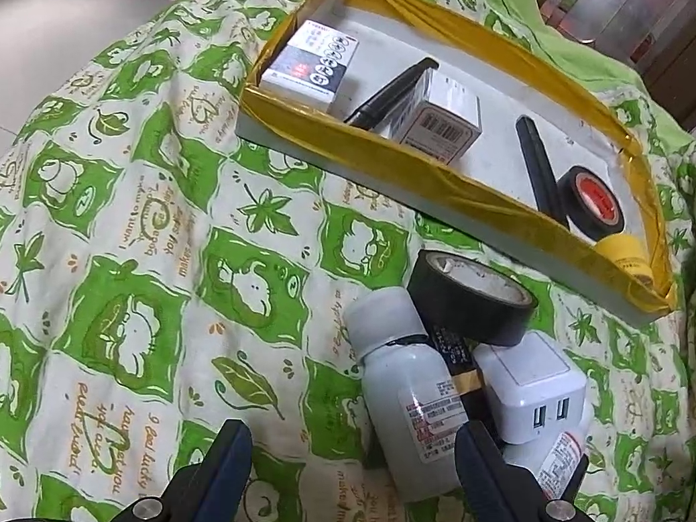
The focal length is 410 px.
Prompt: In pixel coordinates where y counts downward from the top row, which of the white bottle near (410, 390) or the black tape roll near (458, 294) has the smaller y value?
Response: The black tape roll.

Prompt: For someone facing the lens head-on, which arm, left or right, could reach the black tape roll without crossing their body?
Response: Left.

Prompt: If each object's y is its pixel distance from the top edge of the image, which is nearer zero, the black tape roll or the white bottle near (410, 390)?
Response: The black tape roll.

